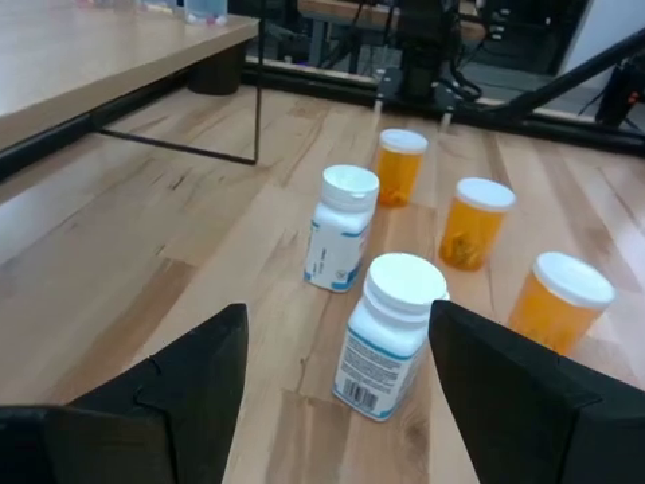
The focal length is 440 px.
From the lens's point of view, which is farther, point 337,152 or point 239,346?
point 337,152

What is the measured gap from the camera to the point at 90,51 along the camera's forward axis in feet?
0.81

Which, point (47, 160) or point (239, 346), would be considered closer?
point (239, 346)

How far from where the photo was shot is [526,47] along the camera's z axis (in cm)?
340.8

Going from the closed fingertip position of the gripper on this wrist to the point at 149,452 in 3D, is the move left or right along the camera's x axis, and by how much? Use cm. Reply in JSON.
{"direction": "left", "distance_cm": 2.5}

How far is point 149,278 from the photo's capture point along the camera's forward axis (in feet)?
1.02

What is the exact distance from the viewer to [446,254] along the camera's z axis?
14.93 inches

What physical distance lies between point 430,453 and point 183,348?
0.20m

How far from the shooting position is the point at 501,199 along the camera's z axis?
34.1 cm

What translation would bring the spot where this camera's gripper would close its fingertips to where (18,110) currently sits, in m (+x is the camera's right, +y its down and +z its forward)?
(-0.124, -0.072, 0.054)

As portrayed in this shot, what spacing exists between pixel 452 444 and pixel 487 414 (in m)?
0.18

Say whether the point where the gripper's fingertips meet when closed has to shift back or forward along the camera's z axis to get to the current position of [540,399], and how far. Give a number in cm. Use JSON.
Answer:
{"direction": "back", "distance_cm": 4.3}

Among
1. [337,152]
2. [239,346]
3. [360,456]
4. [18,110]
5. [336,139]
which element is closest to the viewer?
[239,346]

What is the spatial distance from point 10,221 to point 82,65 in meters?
0.20

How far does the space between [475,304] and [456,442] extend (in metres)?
0.12

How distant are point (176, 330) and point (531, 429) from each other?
0.24 meters

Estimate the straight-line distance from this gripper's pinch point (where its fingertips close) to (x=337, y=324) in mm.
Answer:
194

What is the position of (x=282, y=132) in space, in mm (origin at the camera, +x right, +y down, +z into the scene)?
(-53, -145, 576)

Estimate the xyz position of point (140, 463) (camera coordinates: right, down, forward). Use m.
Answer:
(-0.021, 0.026, 0.049)

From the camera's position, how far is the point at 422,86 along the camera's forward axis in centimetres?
68.9

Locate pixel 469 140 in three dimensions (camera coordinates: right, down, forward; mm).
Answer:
(213, -147, 644)

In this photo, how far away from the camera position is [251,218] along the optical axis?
1.296 ft

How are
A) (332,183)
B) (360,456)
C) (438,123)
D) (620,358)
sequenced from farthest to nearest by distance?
1. (438,123)
2. (620,358)
3. (332,183)
4. (360,456)

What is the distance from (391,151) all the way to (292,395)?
0.836ft

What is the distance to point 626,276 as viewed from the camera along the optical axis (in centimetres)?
40.0

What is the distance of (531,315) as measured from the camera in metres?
0.27

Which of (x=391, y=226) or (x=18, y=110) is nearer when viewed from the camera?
(x=18, y=110)
